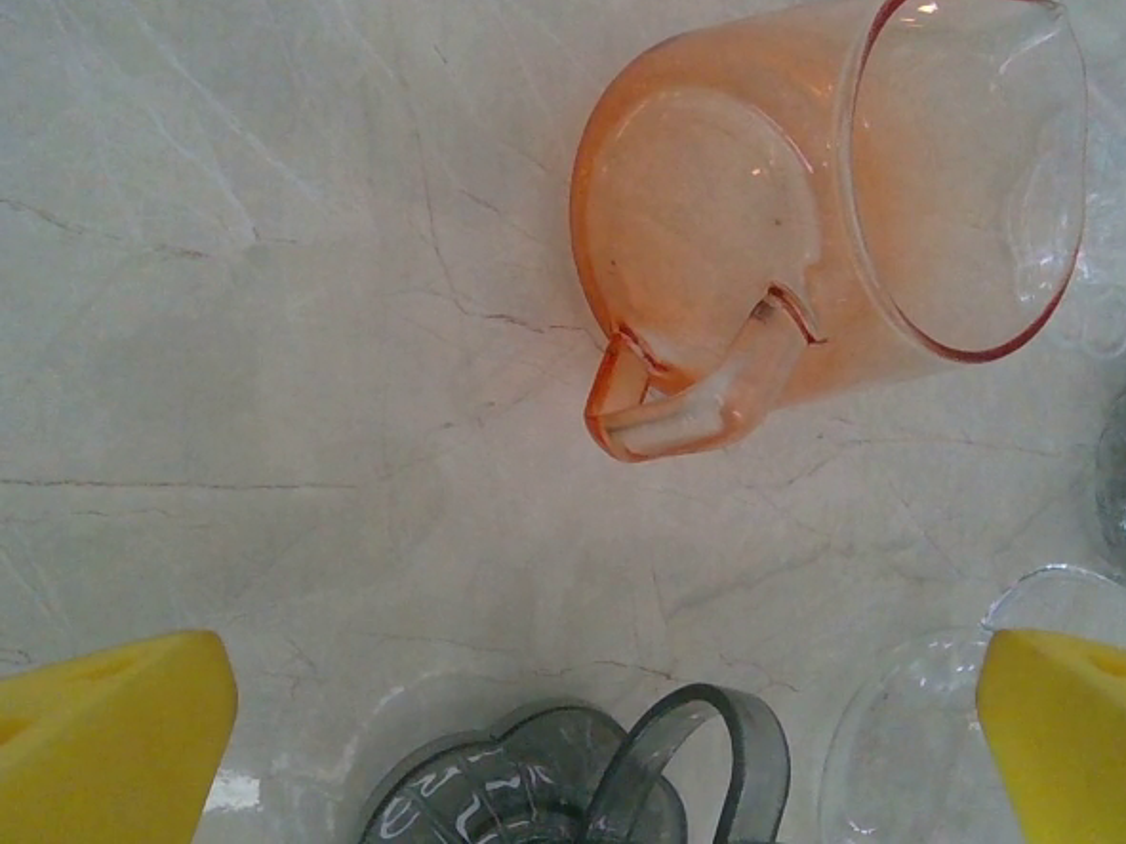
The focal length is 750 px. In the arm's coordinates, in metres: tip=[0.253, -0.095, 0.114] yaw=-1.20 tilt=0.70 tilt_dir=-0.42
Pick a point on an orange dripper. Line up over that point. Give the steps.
Orange dripper: pixel (820, 216)
Going straight down, the gripper lands at: (391, 545)
Offset right in the picture: about 0.055 m
Offset up in the picture: about 0.067 m
Picture right, in the arm's axes = (cos(yaw), sin(yaw)) = (cos(-1.20), sin(-1.20)) = (0.362, -0.932)
Picture up, in the arm's axes = (-sin(yaw), cos(yaw)) = (0.932, 0.362)
Move = offset right * picture right + offset up * picture up = 0.055 * (0.362, -0.932) + 0.067 * (0.932, 0.362) = (0.082, -0.027) m
New position = tip + move = (0.253, -0.095) + (0.082, -0.027) = (0.335, -0.122) m
Distance to move = sqrt(0.082^2 + (-0.027)^2) = 0.086 m
Lined up already (within 0.02 m)? 0.086 >= 0.02, so no
